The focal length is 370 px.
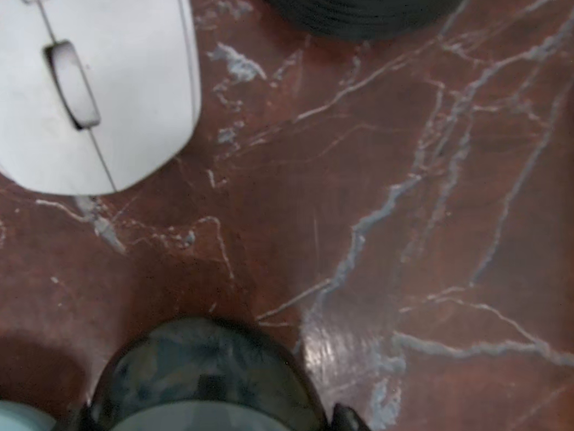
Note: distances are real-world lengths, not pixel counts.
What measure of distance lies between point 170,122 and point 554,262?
121 mm

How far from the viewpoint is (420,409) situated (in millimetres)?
129

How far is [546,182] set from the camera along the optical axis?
5.00 inches

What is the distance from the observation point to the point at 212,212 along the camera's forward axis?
4.15 inches

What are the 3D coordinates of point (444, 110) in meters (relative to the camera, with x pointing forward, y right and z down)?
(0.117, 0.042, -0.028)

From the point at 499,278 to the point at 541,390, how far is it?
38mm

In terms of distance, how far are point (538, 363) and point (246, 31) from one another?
0.130 metres

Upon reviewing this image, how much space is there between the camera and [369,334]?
122 millimetres

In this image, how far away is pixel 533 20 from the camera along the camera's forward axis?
119 mm

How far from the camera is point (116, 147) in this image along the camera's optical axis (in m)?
0.080

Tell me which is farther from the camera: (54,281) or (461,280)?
(461,280)

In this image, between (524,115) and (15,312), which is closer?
(15,312)

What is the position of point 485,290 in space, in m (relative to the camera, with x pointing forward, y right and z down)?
(0.128, 0.057, 0.021)

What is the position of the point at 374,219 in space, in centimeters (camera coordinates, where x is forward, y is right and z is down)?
(11.7, 2.4, 0.1)

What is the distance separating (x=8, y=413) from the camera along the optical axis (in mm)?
85

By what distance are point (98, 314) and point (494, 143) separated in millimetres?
125

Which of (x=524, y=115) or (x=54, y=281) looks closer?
(x=54, y=281)

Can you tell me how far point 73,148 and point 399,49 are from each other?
0.090 meters

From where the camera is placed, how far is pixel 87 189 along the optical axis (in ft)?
0.274

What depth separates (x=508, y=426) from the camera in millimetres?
137

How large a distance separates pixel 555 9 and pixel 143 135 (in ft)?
0.384
